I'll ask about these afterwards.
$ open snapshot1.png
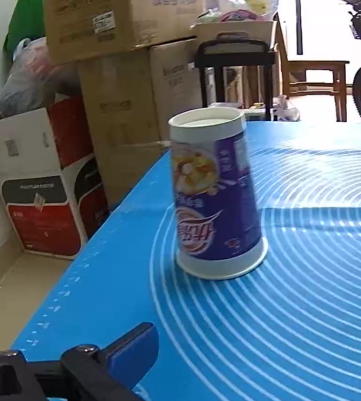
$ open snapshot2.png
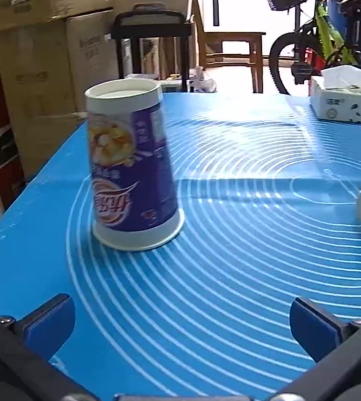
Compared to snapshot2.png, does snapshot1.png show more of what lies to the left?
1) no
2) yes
2
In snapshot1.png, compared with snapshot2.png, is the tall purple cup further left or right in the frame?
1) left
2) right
2
